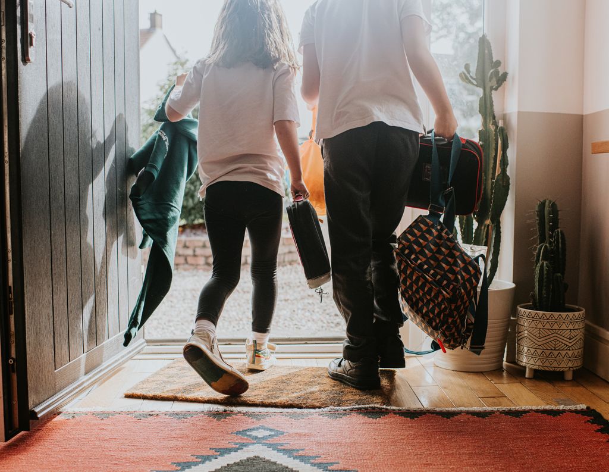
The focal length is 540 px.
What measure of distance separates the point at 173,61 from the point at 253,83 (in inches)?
90.6

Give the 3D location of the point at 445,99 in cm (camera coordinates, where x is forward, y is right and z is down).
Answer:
(173, 45, -43)

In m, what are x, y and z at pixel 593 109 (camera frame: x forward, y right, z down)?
(2.12, 1.13, -0.49)

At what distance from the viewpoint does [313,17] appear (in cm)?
183

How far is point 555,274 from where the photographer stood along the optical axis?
199cm

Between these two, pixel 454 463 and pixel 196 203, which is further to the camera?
pixel 196 203

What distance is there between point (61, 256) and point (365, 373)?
104 cm

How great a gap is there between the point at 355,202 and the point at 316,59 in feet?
1.73

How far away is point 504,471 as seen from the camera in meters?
1.26

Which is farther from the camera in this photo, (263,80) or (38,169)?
(263,80)

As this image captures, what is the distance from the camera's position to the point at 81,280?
177 centimetres

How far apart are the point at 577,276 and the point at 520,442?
1.06 m

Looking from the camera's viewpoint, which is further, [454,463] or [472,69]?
[472,69]

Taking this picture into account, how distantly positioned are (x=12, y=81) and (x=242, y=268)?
3248mm

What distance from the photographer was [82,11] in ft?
5.77

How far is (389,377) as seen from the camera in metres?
2.00

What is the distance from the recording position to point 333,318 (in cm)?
366

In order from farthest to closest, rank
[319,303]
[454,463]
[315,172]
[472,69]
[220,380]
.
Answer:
[319,303], [472,69], [315,172], [220,380], [454,463]

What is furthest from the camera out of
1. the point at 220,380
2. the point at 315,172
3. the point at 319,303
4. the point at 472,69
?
the point at 319,303

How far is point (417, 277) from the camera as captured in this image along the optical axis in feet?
5.59

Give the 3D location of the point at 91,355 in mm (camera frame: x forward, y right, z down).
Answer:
(1840, -721, 404)

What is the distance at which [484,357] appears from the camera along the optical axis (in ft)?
6.83

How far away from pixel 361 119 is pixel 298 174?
0.30 metres
